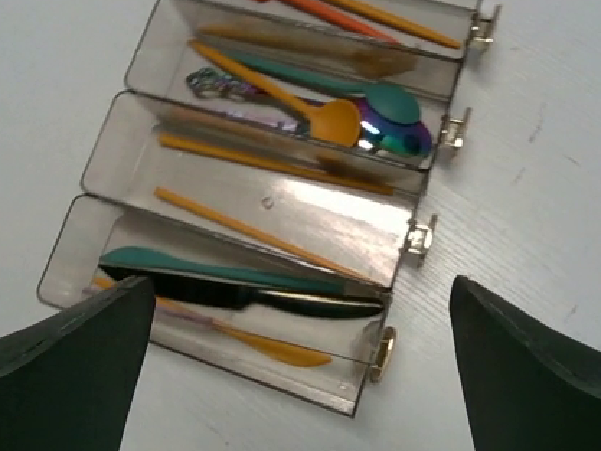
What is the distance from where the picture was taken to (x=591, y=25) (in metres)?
0.422

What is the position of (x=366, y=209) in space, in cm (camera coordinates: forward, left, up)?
(41.8, -5.0, 1.2)

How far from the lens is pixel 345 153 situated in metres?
0.376

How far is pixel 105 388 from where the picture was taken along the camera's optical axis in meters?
0.121

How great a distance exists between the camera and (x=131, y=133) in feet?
1.417

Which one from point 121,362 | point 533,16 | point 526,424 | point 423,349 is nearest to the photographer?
point 526,424

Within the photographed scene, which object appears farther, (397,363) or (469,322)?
(397,363)

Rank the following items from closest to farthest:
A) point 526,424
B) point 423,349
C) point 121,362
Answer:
point 526,424 < point 121,362 < point 423,349

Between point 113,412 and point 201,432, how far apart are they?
0.300 metres

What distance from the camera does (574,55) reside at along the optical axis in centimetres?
41.9

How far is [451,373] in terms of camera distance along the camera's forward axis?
385mm

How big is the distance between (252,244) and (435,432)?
0.607 feet

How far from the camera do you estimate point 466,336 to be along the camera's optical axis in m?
0.134

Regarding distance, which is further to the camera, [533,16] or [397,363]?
[533,16]

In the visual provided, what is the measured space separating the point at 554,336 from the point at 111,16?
0.486m

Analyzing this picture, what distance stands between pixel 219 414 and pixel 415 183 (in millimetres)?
214

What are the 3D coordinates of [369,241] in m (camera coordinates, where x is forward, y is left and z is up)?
(0.413, -0.051, -0.012)

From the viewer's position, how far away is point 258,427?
1.307ft

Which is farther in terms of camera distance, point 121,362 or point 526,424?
point 121,362

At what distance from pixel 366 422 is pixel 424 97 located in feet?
0.797

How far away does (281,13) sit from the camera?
0.465 metres

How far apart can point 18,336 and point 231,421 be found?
0.322 metres

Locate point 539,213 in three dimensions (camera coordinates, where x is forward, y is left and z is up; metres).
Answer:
(0.399, -0.173, 0.008)
